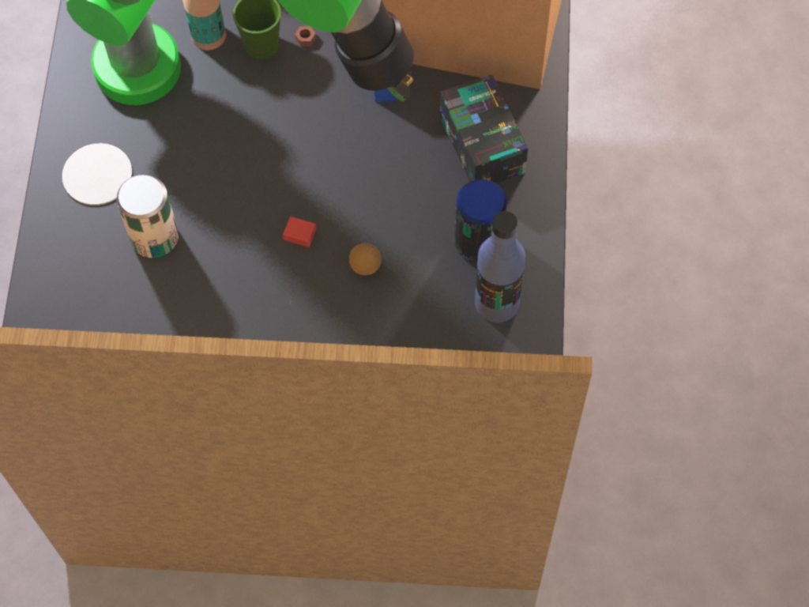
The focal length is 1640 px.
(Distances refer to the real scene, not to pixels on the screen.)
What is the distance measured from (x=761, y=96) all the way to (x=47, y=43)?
1.346m

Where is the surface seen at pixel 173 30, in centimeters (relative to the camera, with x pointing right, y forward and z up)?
(-33.8, 239.0, 39.9)

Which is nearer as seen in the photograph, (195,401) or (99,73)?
(195,401)

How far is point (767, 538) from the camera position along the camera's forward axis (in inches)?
105.52

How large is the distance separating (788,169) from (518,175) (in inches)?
34.60

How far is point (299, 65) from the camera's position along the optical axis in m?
2.362

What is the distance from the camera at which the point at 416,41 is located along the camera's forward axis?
7.568 ft

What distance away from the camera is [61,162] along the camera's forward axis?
2.298 metres

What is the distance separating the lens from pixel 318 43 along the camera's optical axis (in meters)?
2.378

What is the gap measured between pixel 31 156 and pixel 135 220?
37.16 inches

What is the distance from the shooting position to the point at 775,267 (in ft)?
9.476

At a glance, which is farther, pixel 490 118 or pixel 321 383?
pixel 490 118

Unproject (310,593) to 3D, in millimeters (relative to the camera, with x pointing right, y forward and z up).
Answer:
(-152, 2649, -470)

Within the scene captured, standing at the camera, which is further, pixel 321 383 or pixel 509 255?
pixel 509 255

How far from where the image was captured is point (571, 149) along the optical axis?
299.3 cm

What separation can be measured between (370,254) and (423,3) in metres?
0.351

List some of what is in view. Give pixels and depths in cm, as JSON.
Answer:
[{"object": "box", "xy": [483, 130], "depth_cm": 223.2}, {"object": "coaster", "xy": [95, 174], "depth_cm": 228.5}]

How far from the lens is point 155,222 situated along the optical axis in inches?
84.43
